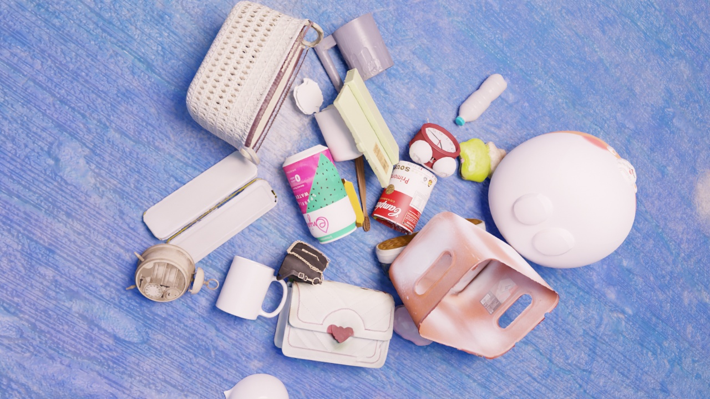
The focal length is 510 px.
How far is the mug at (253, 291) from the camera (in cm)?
88.5
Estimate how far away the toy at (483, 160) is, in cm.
105.6
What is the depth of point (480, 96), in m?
1.032
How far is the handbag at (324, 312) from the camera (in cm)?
92.3
